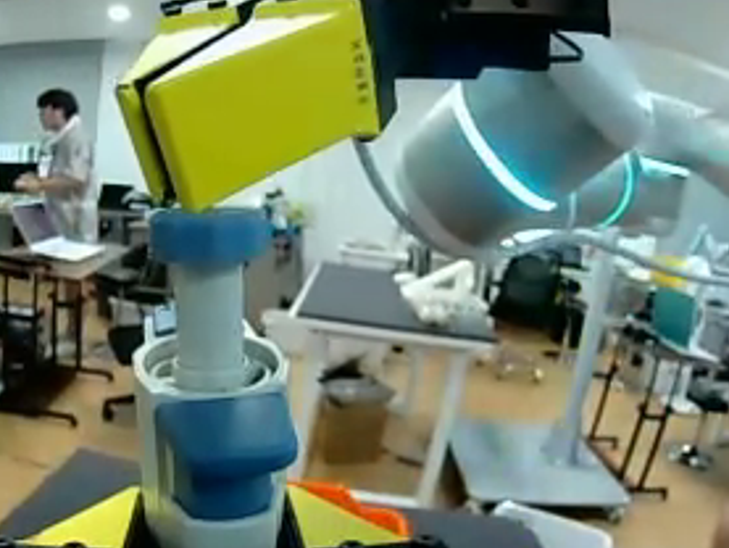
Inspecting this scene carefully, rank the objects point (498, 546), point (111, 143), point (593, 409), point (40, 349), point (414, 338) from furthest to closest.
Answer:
point (111, 143)
point (593, 409)
point (40, 349)
point (414, 338)
point (498, 546)

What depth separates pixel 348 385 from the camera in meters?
2.482

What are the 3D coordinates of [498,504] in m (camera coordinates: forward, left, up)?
(2.058, -0.577, -0.888)

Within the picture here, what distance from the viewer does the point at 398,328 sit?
1828 mm

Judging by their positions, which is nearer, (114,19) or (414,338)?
(414,338)

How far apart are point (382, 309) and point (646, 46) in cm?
323.6

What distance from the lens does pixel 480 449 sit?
251.1 centimetres

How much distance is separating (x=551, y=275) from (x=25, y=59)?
553.8 cm

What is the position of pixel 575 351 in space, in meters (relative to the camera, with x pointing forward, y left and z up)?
(4.912, -1.987, -0.687)

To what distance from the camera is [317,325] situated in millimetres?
1796

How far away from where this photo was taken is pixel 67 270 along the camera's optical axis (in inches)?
84.03

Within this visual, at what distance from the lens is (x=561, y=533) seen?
1.612 m

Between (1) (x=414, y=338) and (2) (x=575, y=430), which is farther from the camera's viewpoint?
(2) (x=575, y=430)

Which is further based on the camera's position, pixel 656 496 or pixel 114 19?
pixel 114 19

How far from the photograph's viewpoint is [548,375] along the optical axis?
412.8 centimetres

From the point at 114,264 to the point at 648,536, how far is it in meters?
3.359

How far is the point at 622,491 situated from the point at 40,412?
2.699 meters

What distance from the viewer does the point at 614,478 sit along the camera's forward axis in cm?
233.5

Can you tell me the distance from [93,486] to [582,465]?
235.4 cm

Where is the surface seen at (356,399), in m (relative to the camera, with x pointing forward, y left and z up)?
(2.351, 0.022, -0.529)

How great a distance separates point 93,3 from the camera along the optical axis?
3738 millimetres

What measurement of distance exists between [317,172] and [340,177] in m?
0.229

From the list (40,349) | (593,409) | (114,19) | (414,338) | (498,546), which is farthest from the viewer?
(114,19)
